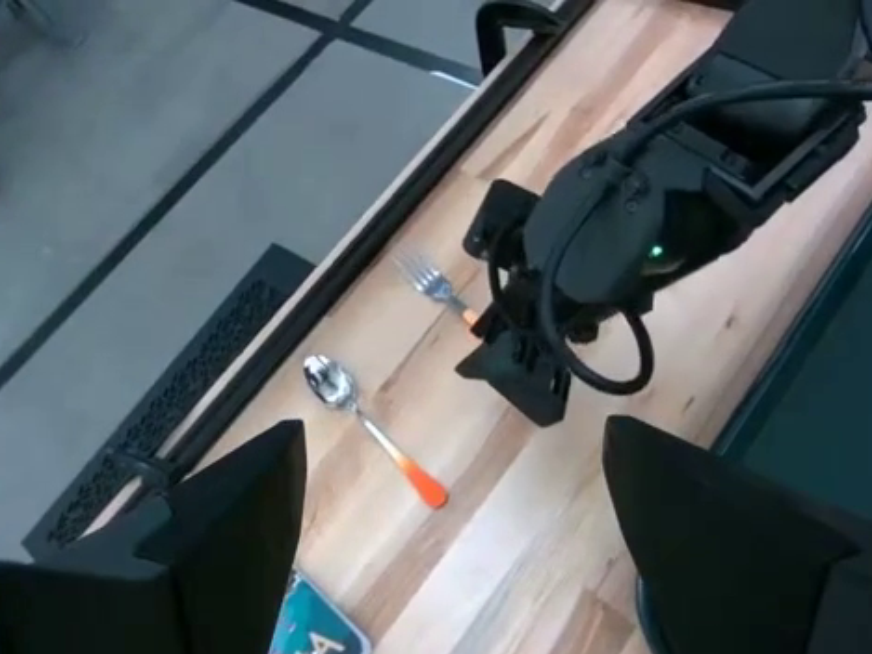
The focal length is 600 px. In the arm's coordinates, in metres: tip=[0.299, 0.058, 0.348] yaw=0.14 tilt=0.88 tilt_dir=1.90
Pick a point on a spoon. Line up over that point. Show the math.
Spoon: pixel (331, 383)
Going straight down, the gripper lands at: (536, 615)
Gap right in the picture: about -0.157 m
Gap up in the picture: about 0.193 m
Picture right, in the arm's axes = (cos(yaw), sin(yaw)) = (cos(0.14), sin(0.14)) = (0.990, 0.140)
Picture up, in the arm's axes = (-sin(yaw), cos(yaw)) = (-0.140, 0.990)
Move = gap right * picture right + gap up * picture up = -0.157 * (0.990, 0.140) + 0.193 * (-0.140, 0.990) = (-0.182, 0.169) m
Target = tip + move = (0.299, 0.058) + (-0.182, 0.169) = (0.117, 0.227) m
Length of the move = sqrt((-0.182)^2 + 0.169^2) = 0.248 m
Lined up before moving (within 0.02 m)? 0.248 >= 0.02, so no
